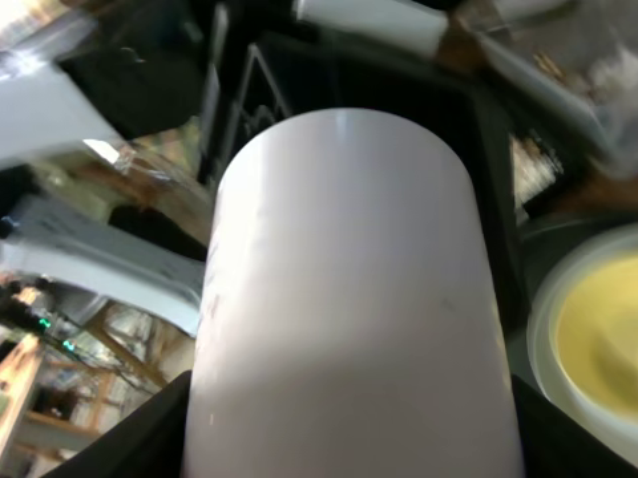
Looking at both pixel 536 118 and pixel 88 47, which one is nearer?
pixel 88 47

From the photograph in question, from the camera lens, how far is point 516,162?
1.626 ft

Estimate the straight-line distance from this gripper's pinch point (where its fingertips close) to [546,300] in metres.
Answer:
0.353

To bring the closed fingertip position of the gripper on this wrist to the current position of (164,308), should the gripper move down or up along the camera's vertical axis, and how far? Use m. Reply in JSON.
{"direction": "down", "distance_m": 0.032}

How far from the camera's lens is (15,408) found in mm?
1403

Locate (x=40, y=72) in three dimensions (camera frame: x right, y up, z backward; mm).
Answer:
(-138, 83, -224)

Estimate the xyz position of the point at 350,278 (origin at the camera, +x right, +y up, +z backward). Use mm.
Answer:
(6, -7, -74)

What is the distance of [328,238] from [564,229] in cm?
40.3

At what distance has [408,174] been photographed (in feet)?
0.291

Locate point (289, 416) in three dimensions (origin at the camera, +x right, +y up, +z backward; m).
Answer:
(-0.004, -0.027, -0.065)

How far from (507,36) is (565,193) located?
275 mm

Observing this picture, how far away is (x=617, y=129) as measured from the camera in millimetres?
410

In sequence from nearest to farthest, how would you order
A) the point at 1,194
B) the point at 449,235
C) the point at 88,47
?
the point at 449,235 < the point at 88,47 < the point at 1,194

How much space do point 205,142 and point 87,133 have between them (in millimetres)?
128

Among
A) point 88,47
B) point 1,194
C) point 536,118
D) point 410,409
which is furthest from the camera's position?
point 536,118

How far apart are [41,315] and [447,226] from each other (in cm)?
172.1

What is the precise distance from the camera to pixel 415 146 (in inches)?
3.69

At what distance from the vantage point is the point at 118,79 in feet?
0.715

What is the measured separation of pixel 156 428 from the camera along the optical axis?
0.235ft

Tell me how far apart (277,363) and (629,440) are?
34.1 cm

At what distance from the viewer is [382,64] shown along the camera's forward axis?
0.433ft

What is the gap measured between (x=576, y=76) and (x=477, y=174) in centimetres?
49.1

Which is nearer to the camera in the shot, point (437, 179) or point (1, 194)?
point (437, 179)

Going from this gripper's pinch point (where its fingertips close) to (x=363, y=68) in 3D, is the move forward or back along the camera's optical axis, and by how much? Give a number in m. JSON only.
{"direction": "forward", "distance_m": 0.036}

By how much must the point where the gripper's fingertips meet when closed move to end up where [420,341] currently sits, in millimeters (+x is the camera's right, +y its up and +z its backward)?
(10, 18, 25)

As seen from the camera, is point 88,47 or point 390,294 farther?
point 88,47

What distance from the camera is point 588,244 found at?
38.4cm
